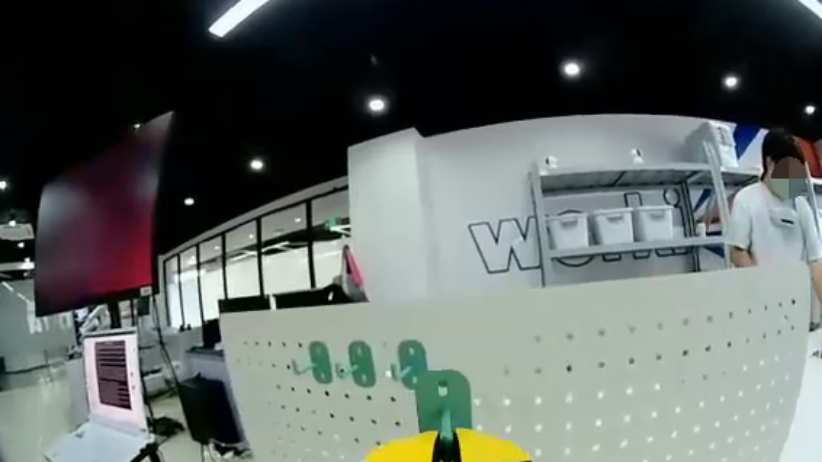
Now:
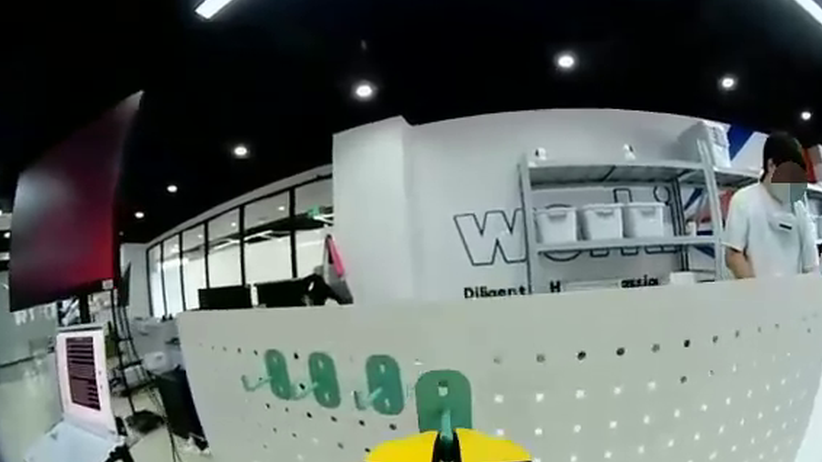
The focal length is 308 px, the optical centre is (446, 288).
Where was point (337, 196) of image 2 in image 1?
[353, 208]
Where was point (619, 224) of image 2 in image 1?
[629, 228]
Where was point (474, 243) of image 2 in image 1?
[489, 251]
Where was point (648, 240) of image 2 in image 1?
[659, 243]
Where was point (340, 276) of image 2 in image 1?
[358, 286]
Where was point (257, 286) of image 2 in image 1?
[276, 297]
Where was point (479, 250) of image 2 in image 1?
[494, 258]
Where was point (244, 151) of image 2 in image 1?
[260, 165]
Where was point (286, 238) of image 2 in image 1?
[304, 250]
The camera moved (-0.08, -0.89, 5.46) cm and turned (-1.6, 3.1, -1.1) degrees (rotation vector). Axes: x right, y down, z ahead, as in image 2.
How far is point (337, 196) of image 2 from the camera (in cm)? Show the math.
Match in image 1: (353, 208)
Lens distortion: too large to triangulate
Depth by eye ≈ 259.7 cm
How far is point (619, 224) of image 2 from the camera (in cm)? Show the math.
Match in image 1: (629, 228)
Lens distortion: too large to triangulate
Depth by eye ≈ 180.4 cm
